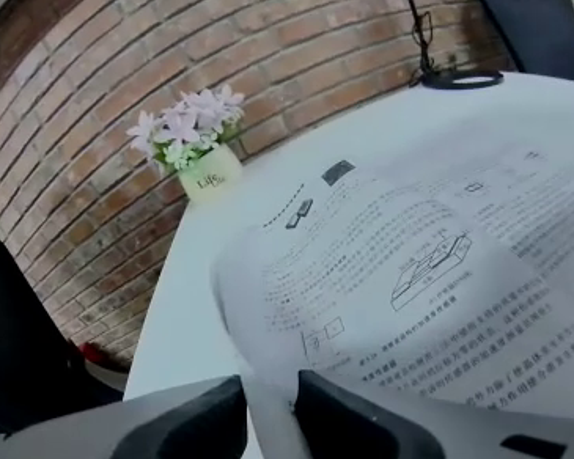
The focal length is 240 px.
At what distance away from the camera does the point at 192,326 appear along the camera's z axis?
187 mm

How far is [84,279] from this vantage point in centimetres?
59.2

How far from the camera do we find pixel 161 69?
429 mm

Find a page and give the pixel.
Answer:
[268,431]

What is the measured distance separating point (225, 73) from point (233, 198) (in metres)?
0.303

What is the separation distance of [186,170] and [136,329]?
2.232 feet

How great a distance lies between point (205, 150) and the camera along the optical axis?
0.400 metres

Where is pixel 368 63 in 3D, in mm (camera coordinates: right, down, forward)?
(200, -407, 514)

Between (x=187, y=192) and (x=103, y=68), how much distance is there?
35.7 cm

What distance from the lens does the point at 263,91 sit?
0.503 m

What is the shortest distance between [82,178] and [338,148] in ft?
1.971

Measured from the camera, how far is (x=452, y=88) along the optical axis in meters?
0.405

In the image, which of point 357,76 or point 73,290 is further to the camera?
point 73,290

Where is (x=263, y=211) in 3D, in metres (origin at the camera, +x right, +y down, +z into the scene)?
(-0.030, -0.024, 0.305)

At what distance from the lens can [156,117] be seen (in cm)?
46.9

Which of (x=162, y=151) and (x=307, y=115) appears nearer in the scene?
(x=162, y=151)

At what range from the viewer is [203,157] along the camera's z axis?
41.2 cm
